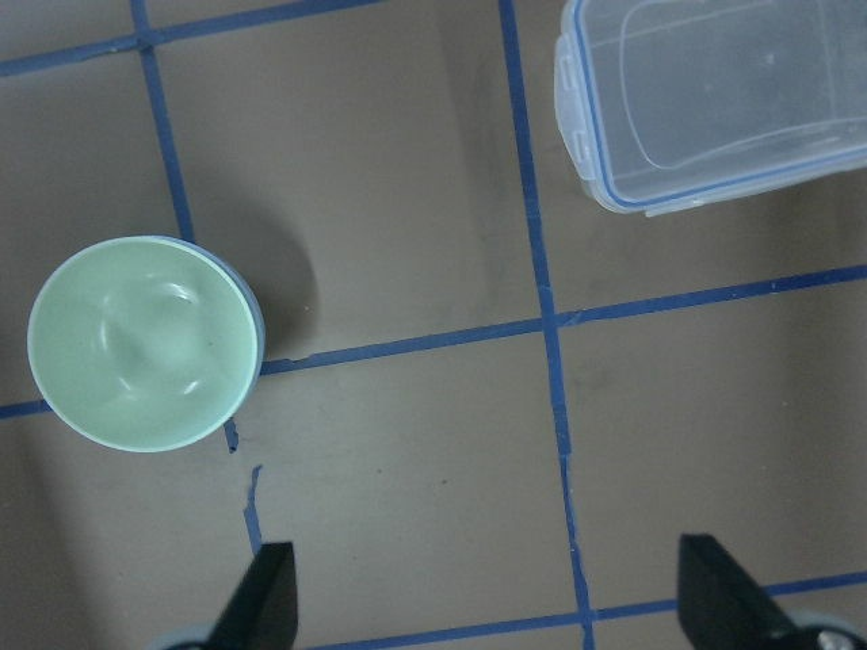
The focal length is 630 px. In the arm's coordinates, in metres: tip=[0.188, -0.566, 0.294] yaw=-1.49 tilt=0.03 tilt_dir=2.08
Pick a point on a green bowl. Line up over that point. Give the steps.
Green bowl: at (145, 332)
Spot straight below the gripper: (465, 352)
Error right in the picture ≈ -0.228 m
Error up in the picture ≈ 0.021 m
Picture right, in the arm's axes = (cos(yaw), sin(yaw)) = (cos(-1.49), sin(-1.49)) = (0.081, -0.997)
Picture up, in the arm's axes = (-sin(yaw), cos(yaw)) = (0.997, 0.081)
Move = error right * picture right + error up * picture up = -0.228 * (0.081, -0.997) + 0.021 * (0.997, 0.081) = (0.002, 0.229) m
Target = tip + move = (0.188, -0.566) + (0.002, 0.229) = (0.190, -0.337) m
Distance to move = sqrt(0.002^2 + 0.229^2) = 0.229 m
Already lined up (within 0.02 m)? 0.229 >= 0.02, so no
